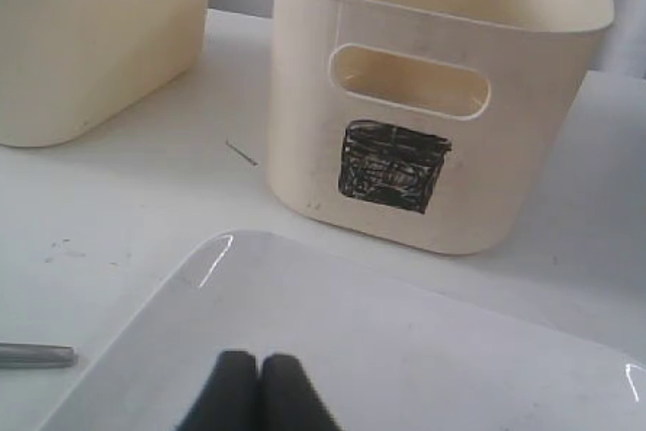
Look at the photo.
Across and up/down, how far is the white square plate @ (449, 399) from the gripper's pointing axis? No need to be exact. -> Move the gripper 4 inches to the right and 5 inches down.
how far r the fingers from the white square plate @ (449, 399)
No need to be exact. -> That's about 9 inches.
